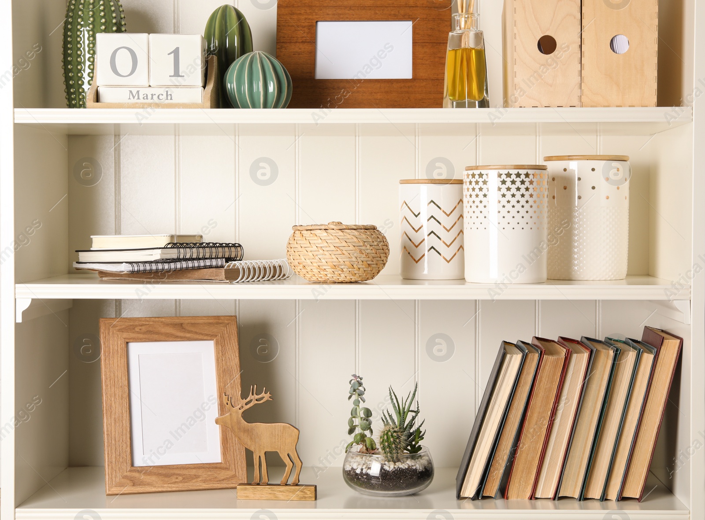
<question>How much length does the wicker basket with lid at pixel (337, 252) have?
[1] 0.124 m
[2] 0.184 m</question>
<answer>[1]</answer>
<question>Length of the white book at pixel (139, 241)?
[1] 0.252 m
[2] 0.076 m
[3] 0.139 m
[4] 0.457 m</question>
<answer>[3]</answer>
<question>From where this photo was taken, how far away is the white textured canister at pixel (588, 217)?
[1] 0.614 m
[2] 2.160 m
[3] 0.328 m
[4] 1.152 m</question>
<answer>[4]</answer>
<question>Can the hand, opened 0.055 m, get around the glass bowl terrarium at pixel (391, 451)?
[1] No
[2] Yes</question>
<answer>[1]</answer>
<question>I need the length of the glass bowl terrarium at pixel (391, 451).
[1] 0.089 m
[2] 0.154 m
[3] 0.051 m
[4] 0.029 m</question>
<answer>[2]</answer>
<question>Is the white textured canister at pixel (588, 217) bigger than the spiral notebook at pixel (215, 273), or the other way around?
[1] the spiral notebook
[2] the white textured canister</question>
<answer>[1]</answer>
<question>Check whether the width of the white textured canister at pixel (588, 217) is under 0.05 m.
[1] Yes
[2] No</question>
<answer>[2]</answer>
